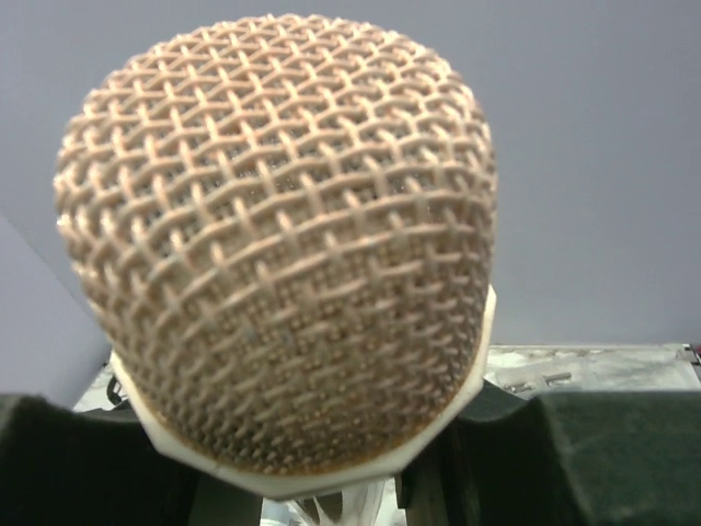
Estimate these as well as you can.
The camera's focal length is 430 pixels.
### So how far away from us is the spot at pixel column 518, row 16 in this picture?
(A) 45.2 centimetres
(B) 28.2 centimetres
A

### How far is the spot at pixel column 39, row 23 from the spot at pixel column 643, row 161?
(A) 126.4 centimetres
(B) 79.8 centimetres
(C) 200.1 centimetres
B

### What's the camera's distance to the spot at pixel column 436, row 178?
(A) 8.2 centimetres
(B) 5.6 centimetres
B

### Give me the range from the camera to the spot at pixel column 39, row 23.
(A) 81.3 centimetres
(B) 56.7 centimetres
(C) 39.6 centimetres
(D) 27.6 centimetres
B

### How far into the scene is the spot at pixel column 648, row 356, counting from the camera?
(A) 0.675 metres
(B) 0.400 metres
A

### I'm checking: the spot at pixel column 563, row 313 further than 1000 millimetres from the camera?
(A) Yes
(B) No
B

